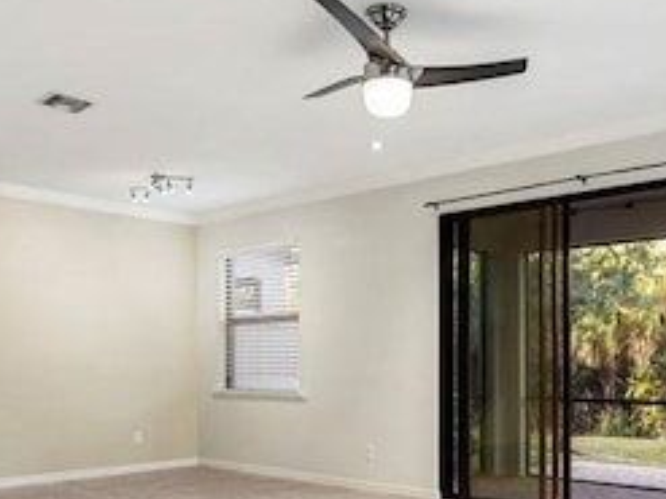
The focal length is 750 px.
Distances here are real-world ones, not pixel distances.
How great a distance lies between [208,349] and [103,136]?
3.13m

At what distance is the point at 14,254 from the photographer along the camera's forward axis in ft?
22.8

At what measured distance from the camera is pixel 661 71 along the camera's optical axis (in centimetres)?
411

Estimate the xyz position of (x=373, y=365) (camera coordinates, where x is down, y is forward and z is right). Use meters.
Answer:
(1.02, 6.31, 0.36)

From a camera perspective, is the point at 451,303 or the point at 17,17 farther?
the point at 451,303

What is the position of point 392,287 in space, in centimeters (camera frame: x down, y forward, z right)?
(35, 626, 52)

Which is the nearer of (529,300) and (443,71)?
(443,71)

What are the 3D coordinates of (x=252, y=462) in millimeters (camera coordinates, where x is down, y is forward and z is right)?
(2152, 7297, -791)

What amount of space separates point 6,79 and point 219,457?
4506 mm

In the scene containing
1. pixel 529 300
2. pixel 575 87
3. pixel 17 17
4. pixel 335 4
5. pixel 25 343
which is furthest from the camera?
pixel 25 343

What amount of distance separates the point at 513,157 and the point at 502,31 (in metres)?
2.02

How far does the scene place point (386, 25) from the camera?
3.51 meters

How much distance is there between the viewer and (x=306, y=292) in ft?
23.0

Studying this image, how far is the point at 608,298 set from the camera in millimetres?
9598

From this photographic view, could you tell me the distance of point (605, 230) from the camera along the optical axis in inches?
301

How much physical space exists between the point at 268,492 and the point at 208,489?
1.81ft

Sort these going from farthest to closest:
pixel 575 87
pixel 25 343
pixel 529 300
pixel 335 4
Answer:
pixel 25 343 > pixel 529 300 > pixel 575 87 > pixel 335 4

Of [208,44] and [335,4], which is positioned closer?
[335,4]

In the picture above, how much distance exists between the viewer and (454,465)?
567cm

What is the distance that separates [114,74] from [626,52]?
2.72 m

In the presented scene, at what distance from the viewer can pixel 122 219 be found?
773 centimetres

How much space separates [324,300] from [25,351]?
2727 millimetres

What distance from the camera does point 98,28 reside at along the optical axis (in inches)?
149
